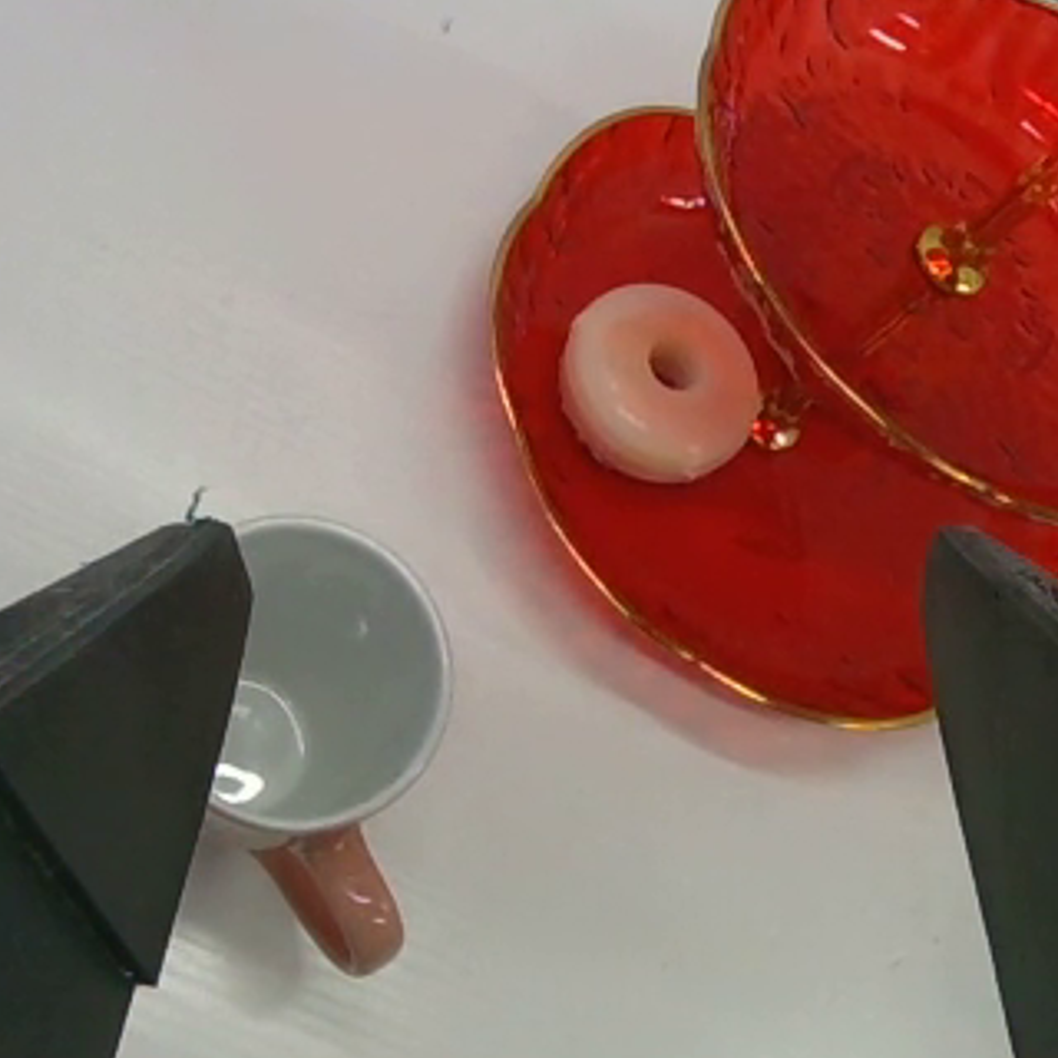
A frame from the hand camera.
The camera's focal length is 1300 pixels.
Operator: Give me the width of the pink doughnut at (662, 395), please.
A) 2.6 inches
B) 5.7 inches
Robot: A) 2.6 inches
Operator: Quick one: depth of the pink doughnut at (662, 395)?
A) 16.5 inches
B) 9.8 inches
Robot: A) 16.5 inches
